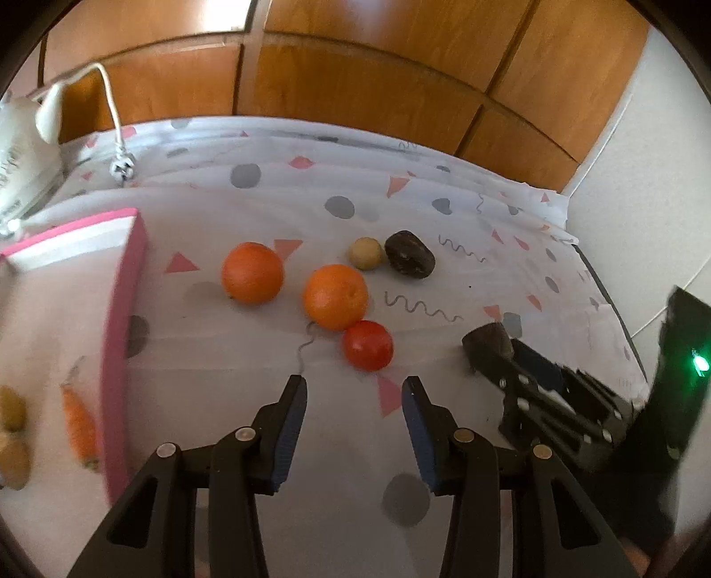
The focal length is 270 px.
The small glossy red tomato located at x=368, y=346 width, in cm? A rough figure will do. Approximately 3 centimetres
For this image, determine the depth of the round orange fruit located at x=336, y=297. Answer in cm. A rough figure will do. Approximately 15 centimetres
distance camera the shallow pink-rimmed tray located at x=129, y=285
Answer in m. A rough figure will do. Approximately 0.13 metres
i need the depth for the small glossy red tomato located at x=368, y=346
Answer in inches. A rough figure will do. Approximately 6 inches
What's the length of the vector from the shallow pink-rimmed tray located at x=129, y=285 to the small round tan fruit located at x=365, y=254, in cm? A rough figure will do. Approximately 17 centimetres
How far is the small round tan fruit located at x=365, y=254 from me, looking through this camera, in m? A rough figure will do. Approximately 0.21 metres
